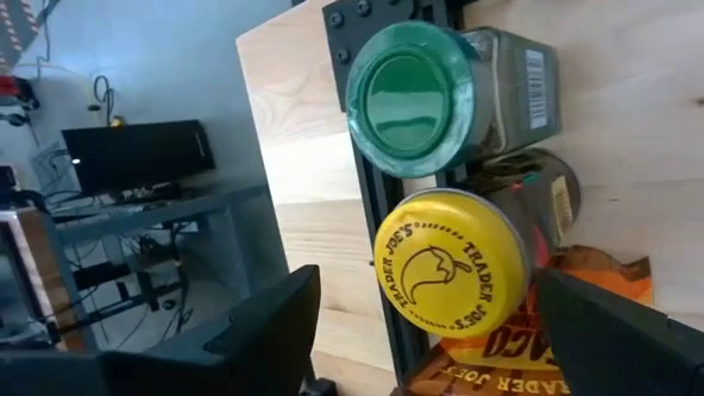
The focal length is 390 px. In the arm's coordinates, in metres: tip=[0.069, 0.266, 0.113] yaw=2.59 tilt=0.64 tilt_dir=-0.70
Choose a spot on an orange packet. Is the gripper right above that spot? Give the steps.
Orange packet: at (541, 356)
Going straight down, the gripper lands at: (434, 275)
Offset right in the picture ~ 0.026 m
Offset up in the picture ~ -0.036 m
Picture right, in the arm's axes = (cos(yaw), sin(yaw)) = (cos(2.59), sin(2.59)) = (-0.852, 0.524)
Picture up, in the arm's axes = (-sin(yaw), cos(yaw)) = (-0.524, -0.852)
Move = offset right * picture right + offset up * picture up = 0.026 * (-0.852, 0.524) + (-0.036) * (-0.524, -0.852) = (-0.003, 0.044) m
Target = tip + move = (0.069, 0.266) + (-0.003, 0.044) = (0.066, 0.310) m
Length of the move = sqrt((-0.003)**2 + 0.044**2) = 0.044 m
Lined up (within 0.02 m)? 0.044 >= 0.02, so no
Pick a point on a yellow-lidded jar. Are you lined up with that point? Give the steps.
Yellow-lidded jar: at (450, 264)
Going straight down, the gripper lands at: (434, 275)
Offset right in the picture ~ 0.005 m
Offset up in the picture ~ 0.005 m
Picture right, in the arm's axes = (cos(yaw), sin(yaw)) = (cos(2.59), sin(2.59)) = (-0.852, 0.524)
Picture up, in the arm's axes = (-sin(yaw), cos(yaw)) = (-0.524, -0.852)
Move = offset right * picture right + offset up * picture up = 0.005 * (-0.852, 0.524) + 0.005 * (-0.524, -0.852) = (-0.007, -0.002) m
Target = tip + move = (0.069, 0.266) + (-0.007, -0.002) = (0.062, 0.264) m
Length of the move = sqrt((-0.007)**2 + (-0.002)**2) = 0.007 m
Lined up (within 0.02 m)? 0.007 < 0.02, so yes
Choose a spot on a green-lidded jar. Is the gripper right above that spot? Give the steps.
Green-lidded jar: at (409, 101)
Going straight down, the gripper lands at: (434, 275)
Offset right in the picture ~ -0.010 m
Offset up in the picture ~ 0.050 m
Picture right, in the arm's axes = (cos(yaw), sin(yaw)) = (cos(2.59), sin(2.59)) = (-0.852, 0.524)
Picture up, in the arm's axes = (-sin(yaw), cos(yaw)) = (-0.524, -0.852)
Move = offset right * picture right + offset up * picture up = -0.010 * (-0.852, 0.524) + 0.050 * (-0.524, -0.852) = (-0.018, -0.048) m
Target = tip + move = (0.069, 0.266) + (-0.018, -0.048) = (0.051, 0.218) m
Length of the move = sqrt((-0.018)**2 + (-0.048)**2) = 0.051 m
Lined up (within 0.02 m)? 0.051 >= 0.02, so no
